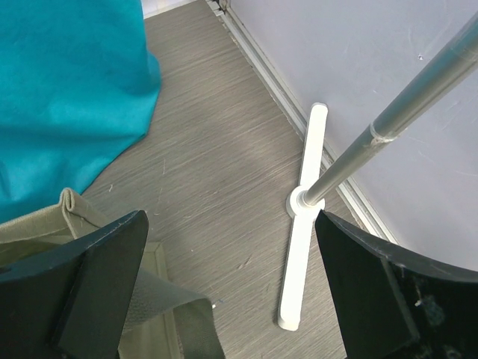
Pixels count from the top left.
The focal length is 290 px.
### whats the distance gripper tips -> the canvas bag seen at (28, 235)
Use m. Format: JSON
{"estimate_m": 0.140}

